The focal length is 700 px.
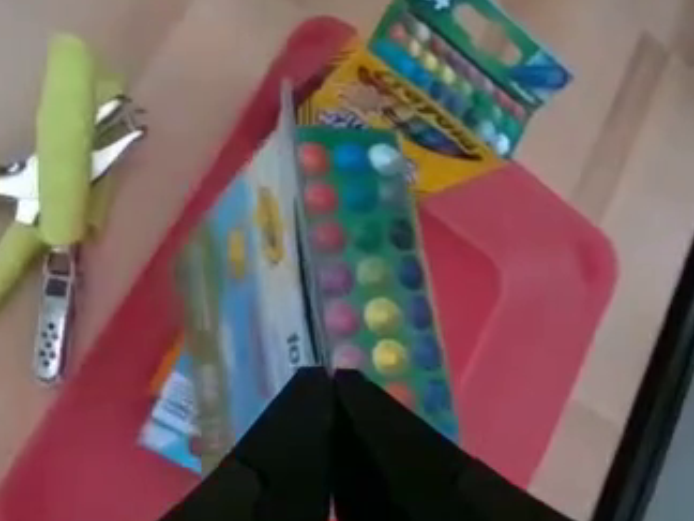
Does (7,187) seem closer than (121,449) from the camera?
Yes

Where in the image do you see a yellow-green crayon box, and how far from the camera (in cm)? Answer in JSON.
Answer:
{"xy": [296, 271], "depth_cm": 13.0}

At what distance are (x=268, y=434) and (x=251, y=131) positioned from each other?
0.27 metres

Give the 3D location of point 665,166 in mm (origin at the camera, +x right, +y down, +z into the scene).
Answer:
(196, -59, 462)

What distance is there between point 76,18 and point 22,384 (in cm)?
16.6

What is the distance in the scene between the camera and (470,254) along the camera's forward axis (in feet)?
1.26

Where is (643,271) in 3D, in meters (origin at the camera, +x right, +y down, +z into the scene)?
(0.176, 0.007, 0.442)

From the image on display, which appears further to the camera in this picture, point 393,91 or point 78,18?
point 78,18

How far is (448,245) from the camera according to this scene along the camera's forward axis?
377 mm

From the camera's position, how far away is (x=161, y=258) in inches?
12.14

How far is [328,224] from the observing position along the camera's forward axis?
0.439 feet

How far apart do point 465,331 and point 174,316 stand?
6.16 inches

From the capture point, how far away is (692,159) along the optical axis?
47.4 cm

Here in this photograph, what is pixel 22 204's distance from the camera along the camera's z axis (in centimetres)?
26.5

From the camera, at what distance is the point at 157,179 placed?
1.027ft

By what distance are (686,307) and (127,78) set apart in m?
0.35

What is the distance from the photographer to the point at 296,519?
2.39 inches

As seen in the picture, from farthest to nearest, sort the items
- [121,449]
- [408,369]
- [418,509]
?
[121,449] → [408,369] → [418,509]
